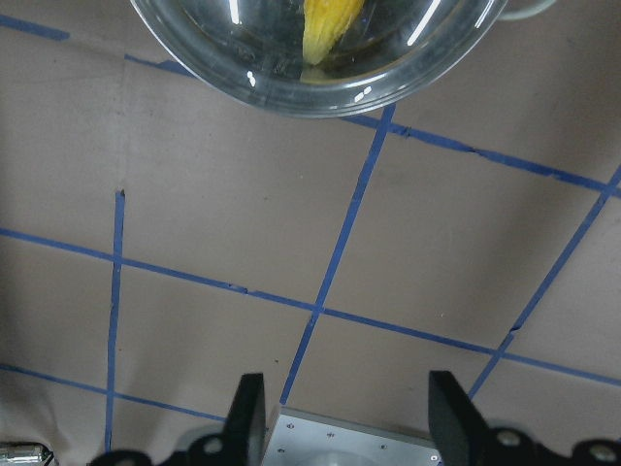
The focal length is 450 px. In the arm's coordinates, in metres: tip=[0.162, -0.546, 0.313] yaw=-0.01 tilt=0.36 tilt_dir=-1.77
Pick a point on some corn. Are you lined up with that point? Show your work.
Corn: pixel (328, 18)
Spot straight below the gripper: (345, 147)
Error right in the image ≈ -0.013 m
Error up in the image ≈ 0.117 m
Image right, in the arm's axes = (cos(yaw), sin(yaw)) = (cos(-0.01), sin(-0.01)) = (1.000, -0.010)
Image up, in the arm's axes = (-sin(yaw), cos(yaw)) = (0.010, 1.000)
Move = error right * image right + error up * image up = -0.013 * (1.000, -0.010) + 0.117 * (0.010, 1.000) = (-0.012, 0.117) m
New position = tip + move = (0.162, -0.546) + (-0.012, 0.117) = (0.150, -0.429) m
Distance to move = sqrt((-0.012)^2 + 0.117^2) = 0.118 m
Lined up (within 0.02 m)? 0.118 >= 0.02, so no
